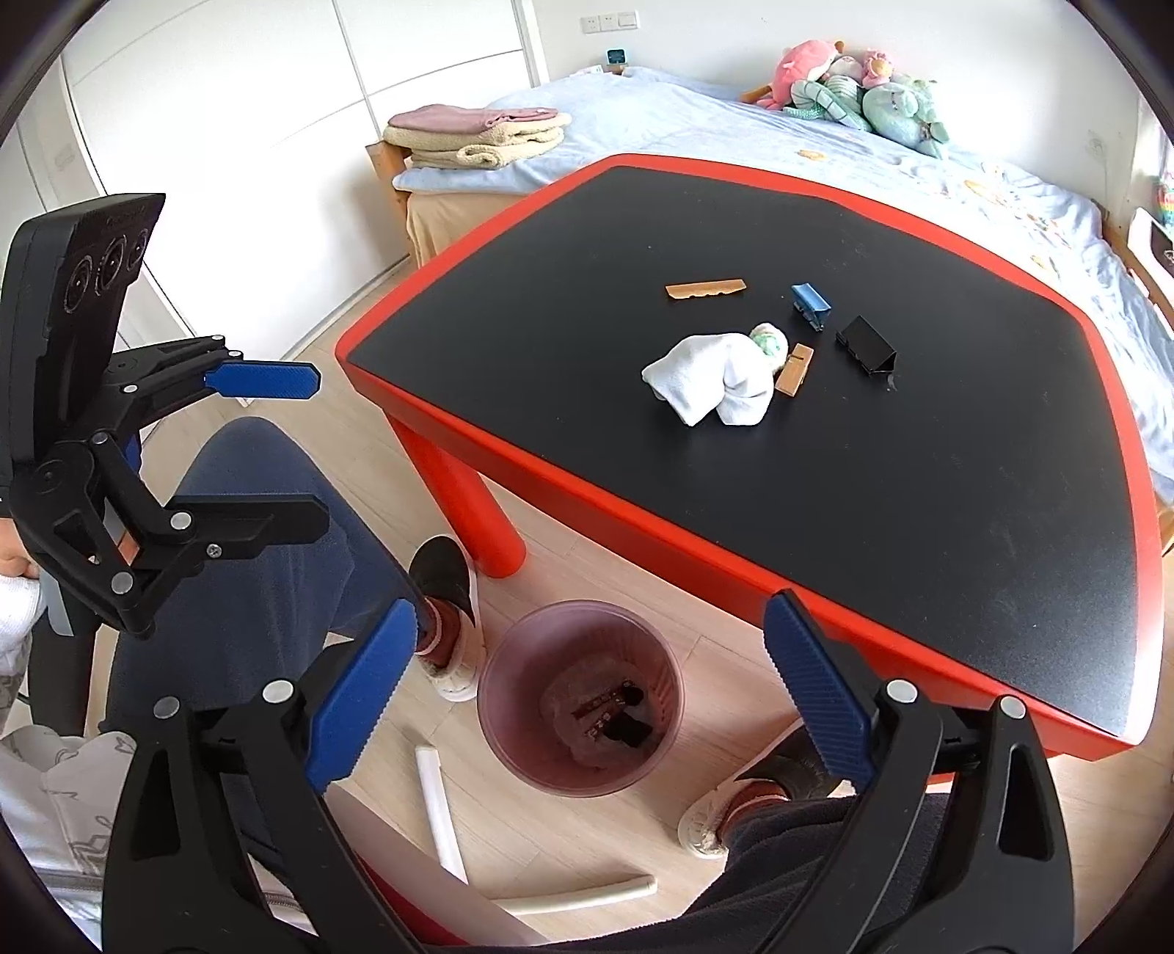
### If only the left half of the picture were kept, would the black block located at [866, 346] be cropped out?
yes

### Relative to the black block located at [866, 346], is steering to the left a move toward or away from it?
away from

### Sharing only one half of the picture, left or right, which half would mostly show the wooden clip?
right

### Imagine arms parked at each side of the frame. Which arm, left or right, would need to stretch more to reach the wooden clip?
left

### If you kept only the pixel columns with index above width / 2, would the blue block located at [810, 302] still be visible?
yes

